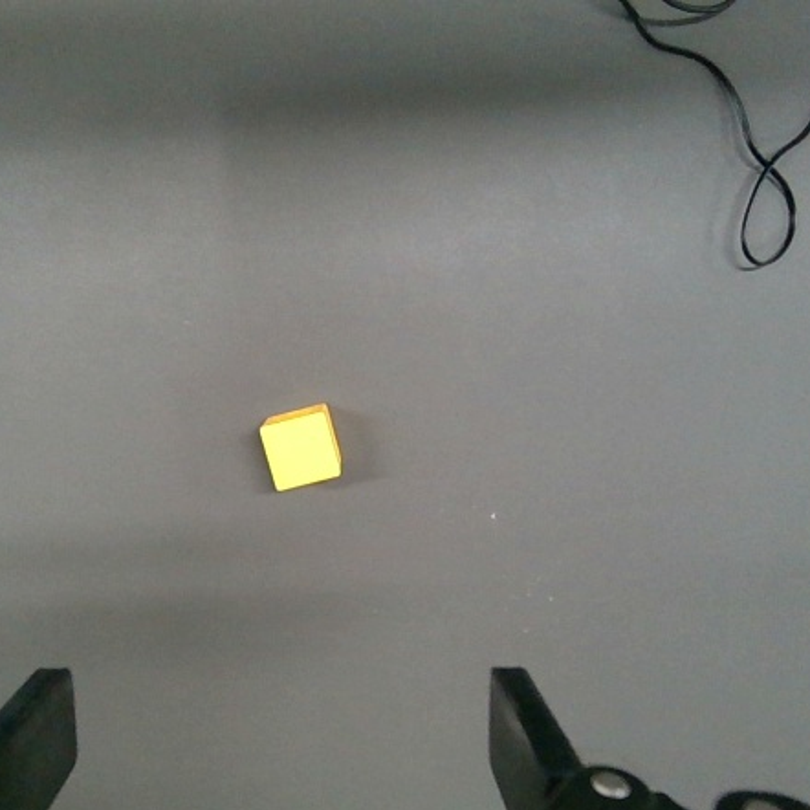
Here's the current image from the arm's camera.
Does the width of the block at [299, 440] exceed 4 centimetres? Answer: Yes.
